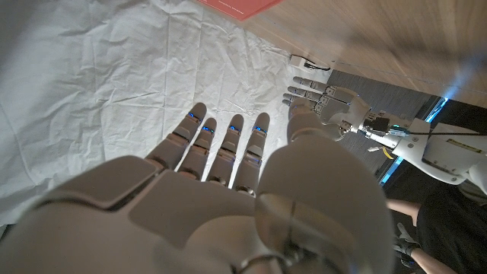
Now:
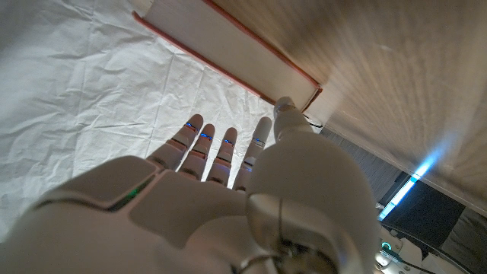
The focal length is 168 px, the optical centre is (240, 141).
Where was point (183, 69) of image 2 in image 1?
[181, 30]
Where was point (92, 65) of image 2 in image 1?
[98, 39]
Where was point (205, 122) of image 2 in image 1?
[212, 83]
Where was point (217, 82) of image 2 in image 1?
[216, 39]
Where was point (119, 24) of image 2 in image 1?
out of view
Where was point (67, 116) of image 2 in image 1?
[87, 94]
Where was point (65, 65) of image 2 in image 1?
[75, 42]
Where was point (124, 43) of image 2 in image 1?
[121, 10]
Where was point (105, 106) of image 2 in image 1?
[117, 79]
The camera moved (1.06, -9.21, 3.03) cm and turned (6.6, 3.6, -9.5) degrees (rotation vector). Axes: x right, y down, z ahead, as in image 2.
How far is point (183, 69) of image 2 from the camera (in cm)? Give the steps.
In image 1: (181, 30)
Lens distortion: small, but non-square pixels can throw off triangulation
Estimated depth ≈ 59.0 cm
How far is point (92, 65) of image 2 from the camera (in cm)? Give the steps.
In image 1: (98, 39)
Lens distortion: small, but non-square pixels can throw off triangulation
Estimated depth ≈ 46.9 cm
